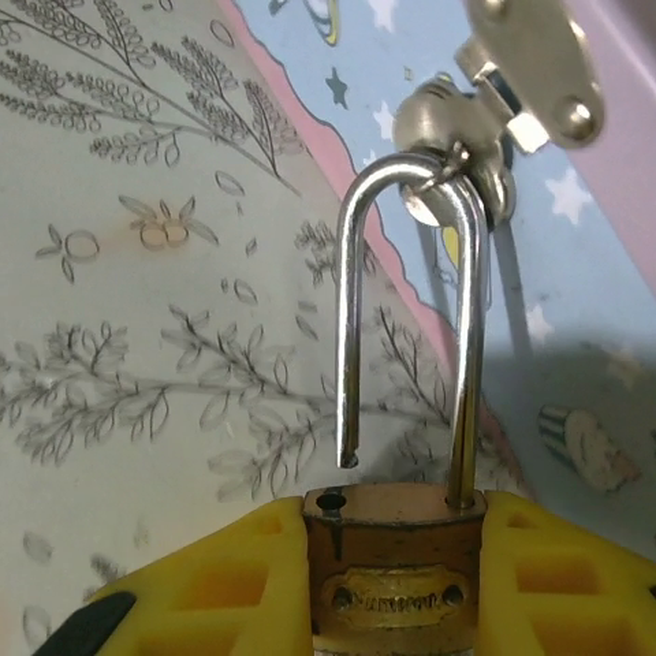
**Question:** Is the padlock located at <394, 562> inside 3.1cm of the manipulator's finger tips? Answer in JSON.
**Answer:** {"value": true}

